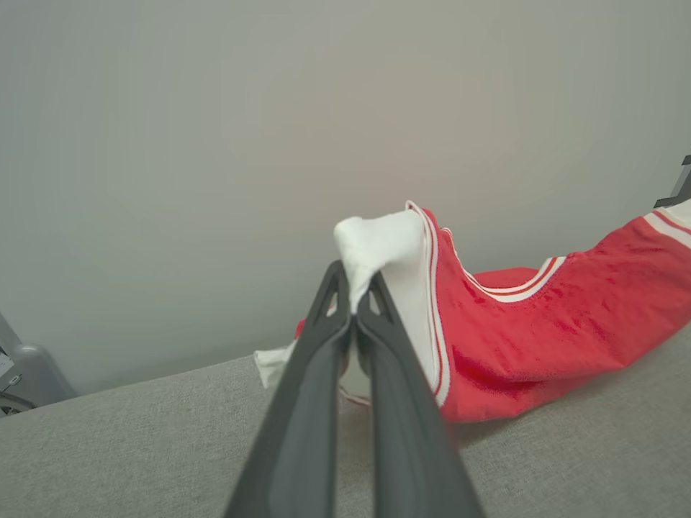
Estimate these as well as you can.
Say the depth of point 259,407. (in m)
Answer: roughly 0.267 m
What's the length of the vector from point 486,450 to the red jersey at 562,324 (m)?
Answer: roughly 0.105 m
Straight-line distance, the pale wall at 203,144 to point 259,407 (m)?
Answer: roughly 0.292 m
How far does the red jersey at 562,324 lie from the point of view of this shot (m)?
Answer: roughly 0.258 m
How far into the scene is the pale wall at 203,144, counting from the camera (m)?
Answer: roughly 0.393 m
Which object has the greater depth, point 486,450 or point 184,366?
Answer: point 184,366
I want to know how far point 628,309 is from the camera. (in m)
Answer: roughly 0.249 m
